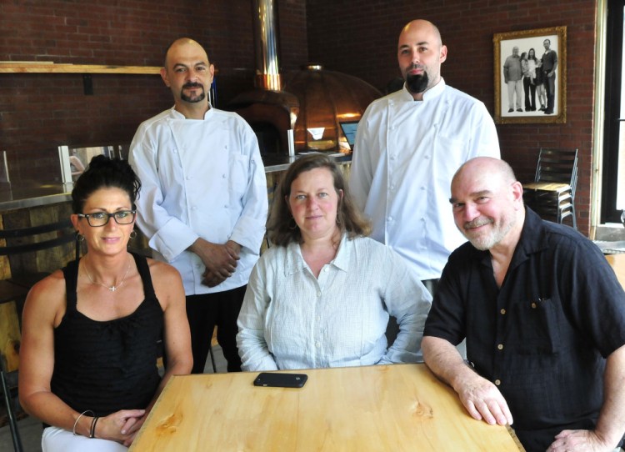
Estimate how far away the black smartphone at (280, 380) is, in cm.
154.7
